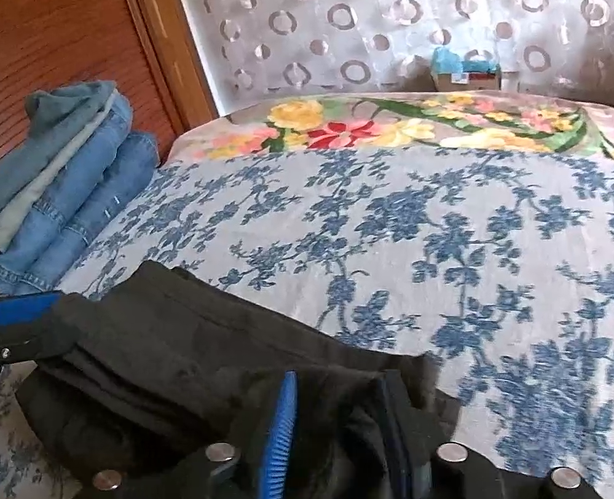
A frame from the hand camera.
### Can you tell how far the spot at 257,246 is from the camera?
About 0.295 m.

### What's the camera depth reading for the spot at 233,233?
About 0.320 m.

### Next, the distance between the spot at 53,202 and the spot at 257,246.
About 0.241 m.

